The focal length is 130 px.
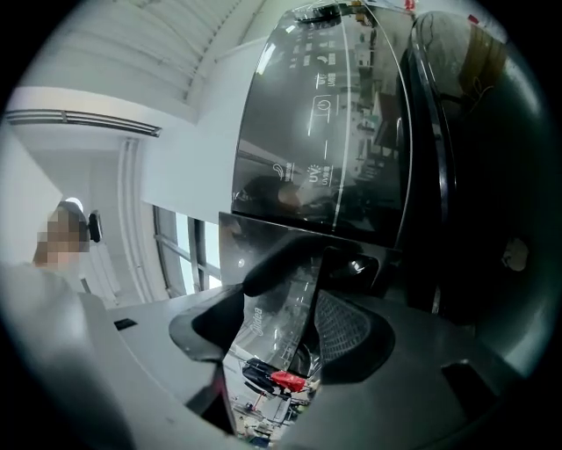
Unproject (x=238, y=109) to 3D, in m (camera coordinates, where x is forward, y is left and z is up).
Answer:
(1.030, 0.412, 1.100)

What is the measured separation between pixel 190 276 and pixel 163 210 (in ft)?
4.944

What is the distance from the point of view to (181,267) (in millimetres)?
2289

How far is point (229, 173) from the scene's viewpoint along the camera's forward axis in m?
1.167

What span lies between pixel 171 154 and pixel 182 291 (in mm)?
2938

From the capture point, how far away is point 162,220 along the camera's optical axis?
7.827 feet

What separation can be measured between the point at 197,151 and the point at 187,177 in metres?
0.336

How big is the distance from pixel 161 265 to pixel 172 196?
2569mm

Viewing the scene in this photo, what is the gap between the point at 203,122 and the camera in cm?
119.5

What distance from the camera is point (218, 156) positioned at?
1183 mm

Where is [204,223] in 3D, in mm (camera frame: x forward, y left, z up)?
(1881, 1180, -20)

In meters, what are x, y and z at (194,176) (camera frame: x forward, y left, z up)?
(1.340, 1.002, 0.536)

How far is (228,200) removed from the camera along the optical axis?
1220mm

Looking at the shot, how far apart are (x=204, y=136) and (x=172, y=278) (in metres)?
3.293

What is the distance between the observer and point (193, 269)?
1.998 metres

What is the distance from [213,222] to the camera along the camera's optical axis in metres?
1.333

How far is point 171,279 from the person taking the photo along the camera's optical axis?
2.670m
